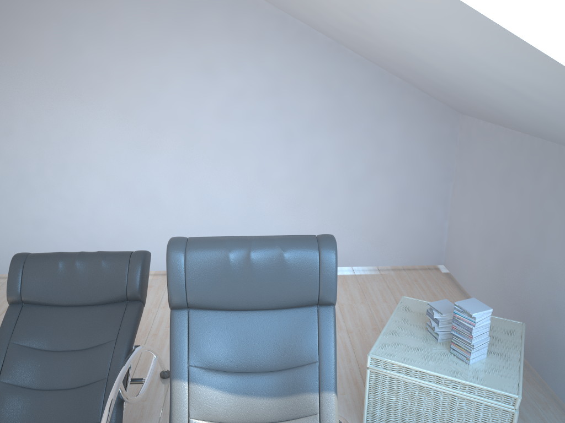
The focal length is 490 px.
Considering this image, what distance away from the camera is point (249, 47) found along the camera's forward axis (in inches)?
160

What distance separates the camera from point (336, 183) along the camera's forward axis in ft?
14.6

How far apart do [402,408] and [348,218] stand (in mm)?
2217

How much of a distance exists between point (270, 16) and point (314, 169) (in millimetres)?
1343

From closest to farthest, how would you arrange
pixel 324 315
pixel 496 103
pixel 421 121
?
pixel 324 315
pixel 496 103
pixel 421 121

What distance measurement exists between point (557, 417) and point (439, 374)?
3.32 feet

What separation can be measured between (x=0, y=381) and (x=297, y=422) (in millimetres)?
1470

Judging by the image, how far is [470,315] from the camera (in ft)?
7.99

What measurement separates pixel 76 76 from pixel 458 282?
375 centimetres

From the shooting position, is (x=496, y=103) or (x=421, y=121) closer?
(x=496, y=103)

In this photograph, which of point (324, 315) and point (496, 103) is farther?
point (496, 103)

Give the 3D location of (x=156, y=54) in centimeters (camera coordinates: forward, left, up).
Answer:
(403, 104, 129)

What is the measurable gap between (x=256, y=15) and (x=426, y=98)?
5.27 ft

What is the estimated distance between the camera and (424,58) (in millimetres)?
2507

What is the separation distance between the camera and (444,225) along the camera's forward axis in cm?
465

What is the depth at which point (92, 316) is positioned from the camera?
262 centimetres

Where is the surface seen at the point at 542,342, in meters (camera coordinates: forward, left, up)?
(3.12, -1.66, -0.83)

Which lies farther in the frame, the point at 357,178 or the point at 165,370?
the point at 357,178

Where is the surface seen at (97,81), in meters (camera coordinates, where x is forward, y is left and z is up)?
(4.08, 1.54, 1.08)

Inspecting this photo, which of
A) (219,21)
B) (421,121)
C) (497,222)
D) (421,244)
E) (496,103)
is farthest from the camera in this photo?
(421,244)

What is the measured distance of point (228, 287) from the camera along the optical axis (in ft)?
6.83

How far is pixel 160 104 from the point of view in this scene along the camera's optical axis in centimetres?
416

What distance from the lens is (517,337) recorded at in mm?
2743
